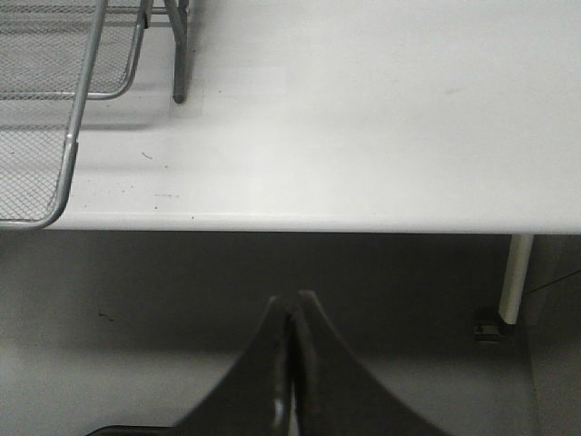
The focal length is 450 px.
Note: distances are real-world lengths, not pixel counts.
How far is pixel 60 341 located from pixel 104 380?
5.77 inches

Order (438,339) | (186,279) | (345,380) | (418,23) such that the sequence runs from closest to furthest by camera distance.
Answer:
(345,380) → (418,23) → (438,339) → (186,279)

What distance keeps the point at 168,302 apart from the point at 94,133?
737mm

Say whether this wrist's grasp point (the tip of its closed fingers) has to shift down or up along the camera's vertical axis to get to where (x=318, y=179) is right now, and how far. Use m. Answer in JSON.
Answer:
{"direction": "up", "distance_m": 0.055}

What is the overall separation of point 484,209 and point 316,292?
0.71 meters

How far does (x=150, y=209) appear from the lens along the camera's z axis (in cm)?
36.7

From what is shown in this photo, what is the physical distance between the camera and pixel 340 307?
3.344 feet

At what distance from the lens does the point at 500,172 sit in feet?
1.20

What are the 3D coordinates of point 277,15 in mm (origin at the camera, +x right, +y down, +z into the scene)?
(-10, -185, 435)

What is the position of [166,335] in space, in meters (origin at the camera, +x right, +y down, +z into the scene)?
(-0.280, 0.296, 1.039)

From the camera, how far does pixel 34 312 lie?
108.7 centimetres

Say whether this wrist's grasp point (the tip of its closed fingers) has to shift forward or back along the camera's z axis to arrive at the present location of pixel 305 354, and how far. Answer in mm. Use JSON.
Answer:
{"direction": "back", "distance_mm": 33}

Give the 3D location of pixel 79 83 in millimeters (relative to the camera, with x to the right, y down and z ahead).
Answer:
(-126, -75, 272)

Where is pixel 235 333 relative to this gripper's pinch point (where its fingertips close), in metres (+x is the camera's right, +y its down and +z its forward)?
(-0.122, 0.258, 0.911)

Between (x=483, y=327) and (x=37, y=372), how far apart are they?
1.00 m

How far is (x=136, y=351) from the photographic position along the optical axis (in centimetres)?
103.2

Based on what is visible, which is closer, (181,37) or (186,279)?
(181,37)

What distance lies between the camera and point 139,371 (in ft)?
3.33

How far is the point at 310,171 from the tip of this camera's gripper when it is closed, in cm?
26.5

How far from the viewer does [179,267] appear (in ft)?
3.56

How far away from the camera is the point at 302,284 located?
104.5cm

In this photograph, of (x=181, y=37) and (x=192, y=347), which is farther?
(x=192, y=347)

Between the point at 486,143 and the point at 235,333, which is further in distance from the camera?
the point at 235,333

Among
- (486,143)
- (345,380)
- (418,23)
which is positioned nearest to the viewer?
(345,380)

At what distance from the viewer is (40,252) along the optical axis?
1136 millimetres

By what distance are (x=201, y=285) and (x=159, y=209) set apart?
0.73 metres

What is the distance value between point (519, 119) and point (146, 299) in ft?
3.02
